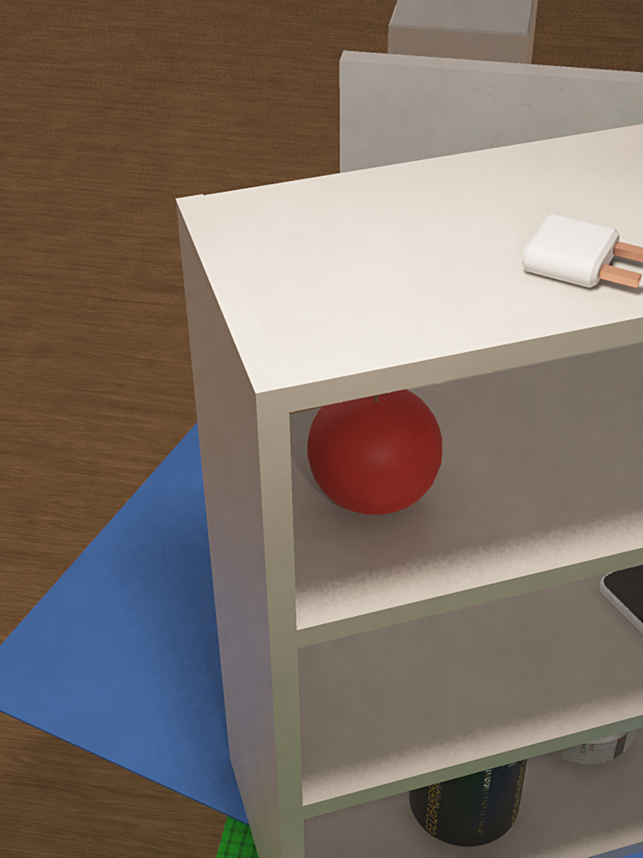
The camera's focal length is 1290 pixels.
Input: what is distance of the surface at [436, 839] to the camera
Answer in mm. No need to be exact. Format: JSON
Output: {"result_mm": 939}
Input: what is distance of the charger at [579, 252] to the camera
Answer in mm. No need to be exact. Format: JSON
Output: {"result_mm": 610}
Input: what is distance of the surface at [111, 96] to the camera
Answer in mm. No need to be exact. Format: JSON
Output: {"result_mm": 3208}
